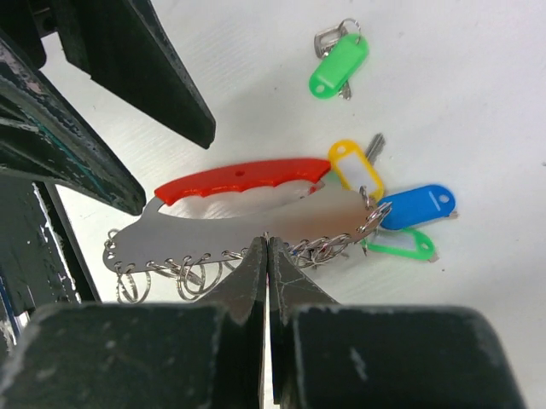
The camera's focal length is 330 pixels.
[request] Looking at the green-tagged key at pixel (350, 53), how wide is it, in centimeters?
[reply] roughly 2.0 cm
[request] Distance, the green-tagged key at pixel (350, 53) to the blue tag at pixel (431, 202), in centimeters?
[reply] roughly 11.0 cm
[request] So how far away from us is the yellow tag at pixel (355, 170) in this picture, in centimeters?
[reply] roughly 21.8 cm
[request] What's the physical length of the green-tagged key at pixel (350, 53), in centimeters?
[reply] roughly 4.9 cm
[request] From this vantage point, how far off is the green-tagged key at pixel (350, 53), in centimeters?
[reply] roughly 21.9 cm
